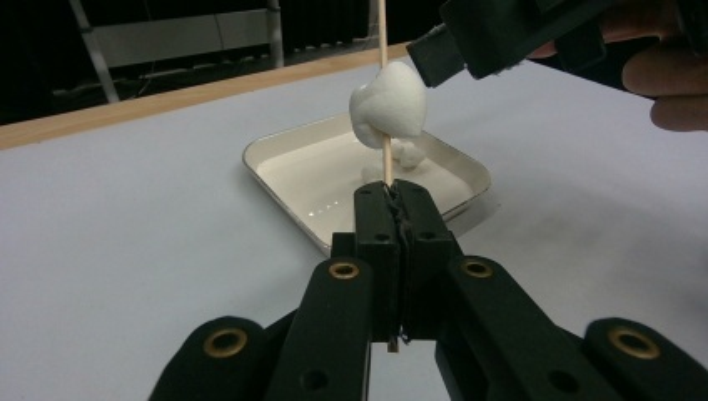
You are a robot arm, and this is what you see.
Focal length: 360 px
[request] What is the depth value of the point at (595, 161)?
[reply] 334 millimeters
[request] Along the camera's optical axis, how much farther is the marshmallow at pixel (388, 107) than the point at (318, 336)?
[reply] 125 millimeters
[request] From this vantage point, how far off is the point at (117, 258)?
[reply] 220 millimeters
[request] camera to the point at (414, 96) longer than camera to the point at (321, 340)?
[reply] Yes
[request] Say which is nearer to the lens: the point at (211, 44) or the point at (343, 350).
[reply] The point at (343, 350)
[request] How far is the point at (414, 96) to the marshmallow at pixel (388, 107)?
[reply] 15 millimeters
